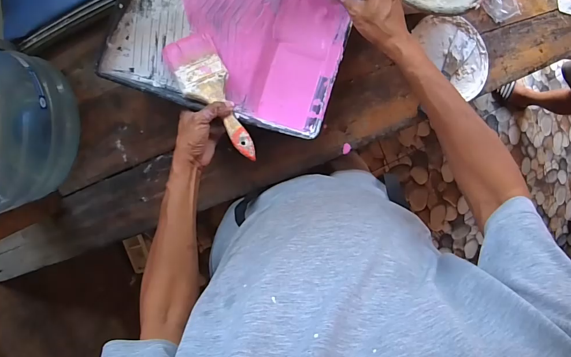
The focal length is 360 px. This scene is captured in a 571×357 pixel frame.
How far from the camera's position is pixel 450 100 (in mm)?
356

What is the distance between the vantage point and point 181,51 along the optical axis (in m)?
0.478

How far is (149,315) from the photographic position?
36.7 centimetres

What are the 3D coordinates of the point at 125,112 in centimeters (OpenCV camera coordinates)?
(-29.0, -11.3, 58.8)

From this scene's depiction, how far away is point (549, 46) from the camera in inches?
24.16

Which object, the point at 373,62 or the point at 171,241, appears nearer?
the point at 171,241

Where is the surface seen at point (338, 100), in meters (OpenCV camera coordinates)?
(0.095, -0.139, 0.621)

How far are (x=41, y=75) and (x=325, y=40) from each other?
1.561 feet

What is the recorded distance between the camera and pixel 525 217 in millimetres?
285

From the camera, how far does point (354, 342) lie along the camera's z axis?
0.253 metres

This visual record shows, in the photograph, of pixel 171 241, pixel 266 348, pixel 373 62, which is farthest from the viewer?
pixel 373 62

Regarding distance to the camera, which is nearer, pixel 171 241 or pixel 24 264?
pixel 171 241

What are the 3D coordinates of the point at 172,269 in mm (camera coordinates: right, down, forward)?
(-136, 111, 403)

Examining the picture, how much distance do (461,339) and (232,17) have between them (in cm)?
51.6

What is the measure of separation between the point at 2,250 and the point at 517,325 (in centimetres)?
91.5

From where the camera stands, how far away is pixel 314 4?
548 mm

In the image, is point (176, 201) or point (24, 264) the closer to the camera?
point (176, 201)

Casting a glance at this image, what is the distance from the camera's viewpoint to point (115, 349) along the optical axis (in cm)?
29.2

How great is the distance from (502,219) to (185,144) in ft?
1.305

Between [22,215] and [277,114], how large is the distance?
1.520 feet

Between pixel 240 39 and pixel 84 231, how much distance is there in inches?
18.12

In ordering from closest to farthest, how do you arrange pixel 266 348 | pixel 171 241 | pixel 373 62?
pixel 266 348, pixel 171 241, pixel 373 62

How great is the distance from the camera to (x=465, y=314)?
26.8 cm
